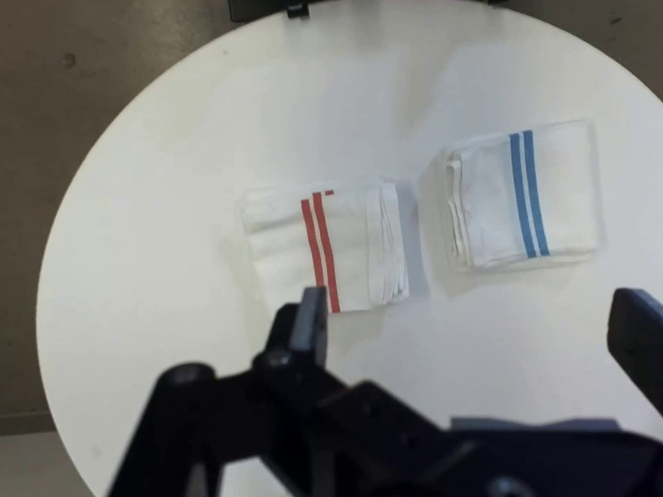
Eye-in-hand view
(1) Compute the depth of the spot at pixel (429,112) in camera coordinates. Give it in cm. Digits only.
Solution: 60
(2) Taking 3 centimeters as the threshold, is the spot at pixel (491,472) beyond it from the camera?
Solution: Yep.
(3) I'm wondering how far the spot at pixel (491,472) is from the spot at pixel (188,252). Give it in cm. Digits only.
Solution: 63
